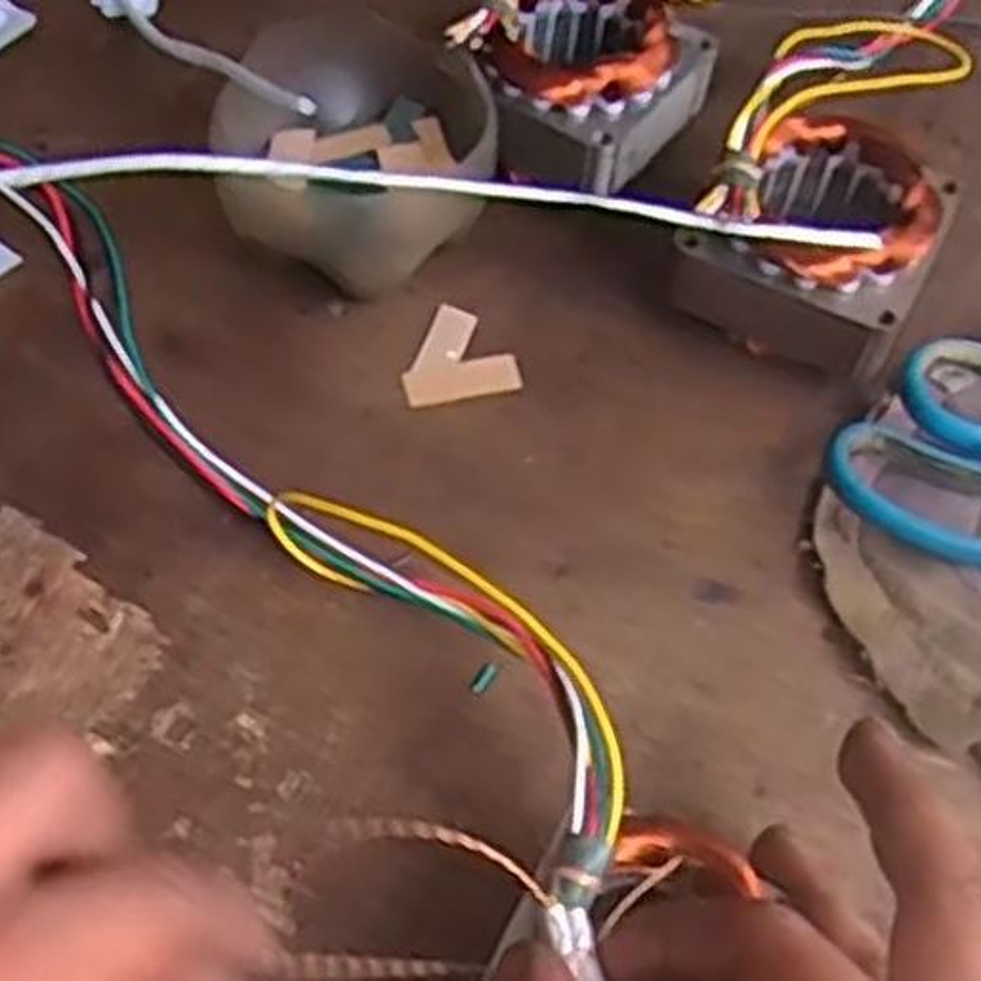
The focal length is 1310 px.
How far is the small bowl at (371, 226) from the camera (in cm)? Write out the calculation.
Opposite edges: (360, 9), (360, 300)
True span ≈ 10.1 cm
Apparent span = 300 - 9 = 291 px
Depth = focal length × true span / apparent span = 1310 × 10.1 / 291 = 45.5 cm
